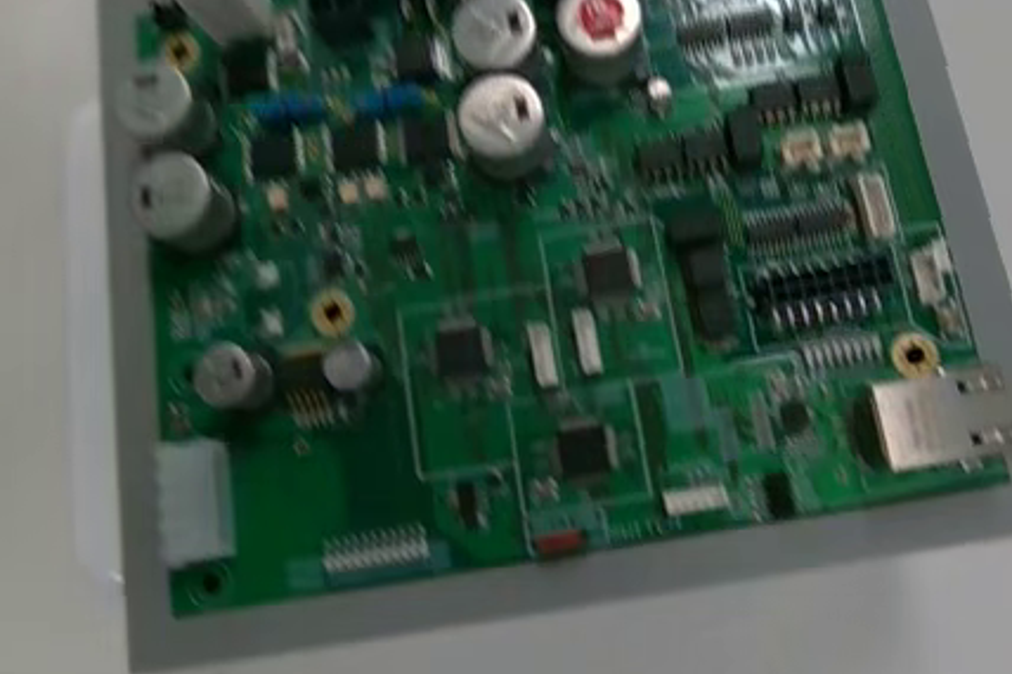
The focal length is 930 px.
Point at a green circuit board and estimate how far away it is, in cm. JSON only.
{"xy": [719, 275], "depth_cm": 19.5}
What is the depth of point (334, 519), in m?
0.193
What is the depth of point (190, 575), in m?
0.193
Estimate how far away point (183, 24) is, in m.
0.218
